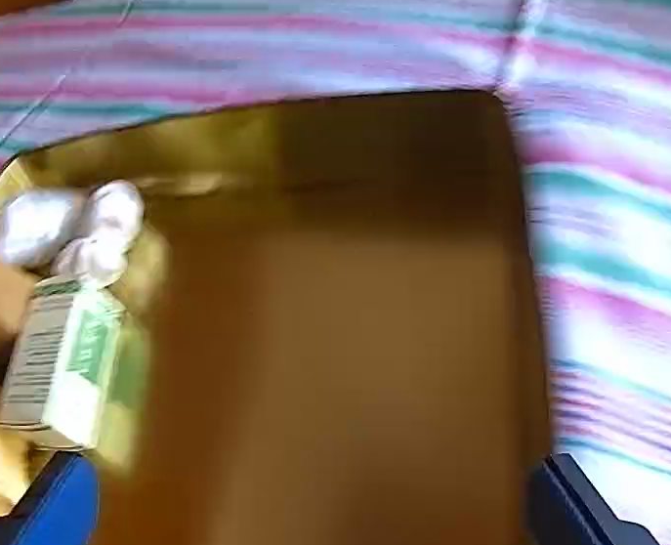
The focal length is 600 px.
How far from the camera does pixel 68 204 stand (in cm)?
29.7

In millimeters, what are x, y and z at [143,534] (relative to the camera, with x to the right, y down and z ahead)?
(-74, 101, 208)

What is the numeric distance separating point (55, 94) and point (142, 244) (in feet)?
0.743

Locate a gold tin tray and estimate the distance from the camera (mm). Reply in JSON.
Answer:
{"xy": [365, 389], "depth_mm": 229}

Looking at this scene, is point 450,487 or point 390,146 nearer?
point 450,487

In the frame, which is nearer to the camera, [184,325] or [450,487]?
[450,487]

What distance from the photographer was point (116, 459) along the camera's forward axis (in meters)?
0.230

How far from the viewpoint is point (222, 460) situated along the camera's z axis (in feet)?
0.728

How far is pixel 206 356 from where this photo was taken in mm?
253

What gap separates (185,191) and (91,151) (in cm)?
5.7

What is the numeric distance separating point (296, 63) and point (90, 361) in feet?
0.780

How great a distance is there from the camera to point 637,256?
0.799ft

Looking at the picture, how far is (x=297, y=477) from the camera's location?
0.213 meters

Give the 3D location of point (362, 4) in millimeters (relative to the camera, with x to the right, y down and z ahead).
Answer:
(21, -195, 405)

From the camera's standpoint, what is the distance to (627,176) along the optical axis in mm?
271

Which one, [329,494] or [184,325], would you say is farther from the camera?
[184,325]

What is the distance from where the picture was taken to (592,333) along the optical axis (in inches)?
8.86

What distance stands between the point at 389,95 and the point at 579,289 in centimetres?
11.7
